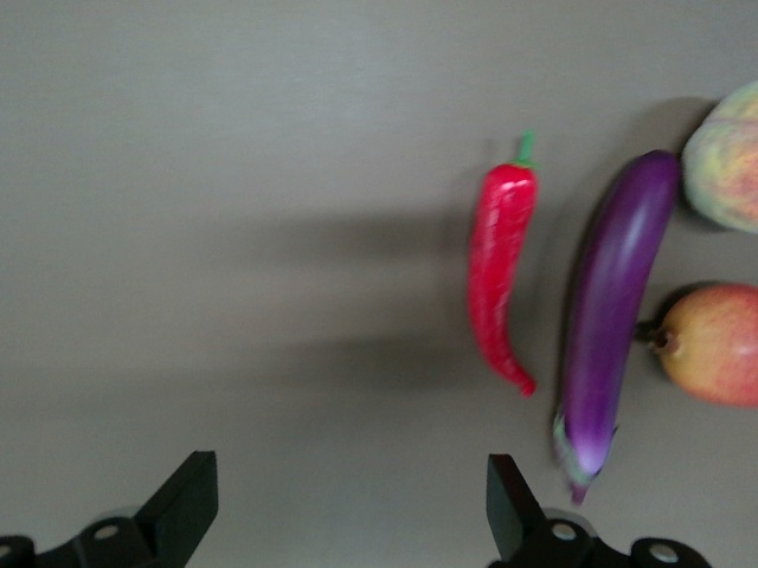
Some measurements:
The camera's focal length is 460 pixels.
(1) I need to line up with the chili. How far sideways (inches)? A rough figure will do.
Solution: right: 3
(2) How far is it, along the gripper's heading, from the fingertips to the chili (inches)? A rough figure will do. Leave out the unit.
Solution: 5
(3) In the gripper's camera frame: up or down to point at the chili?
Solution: up
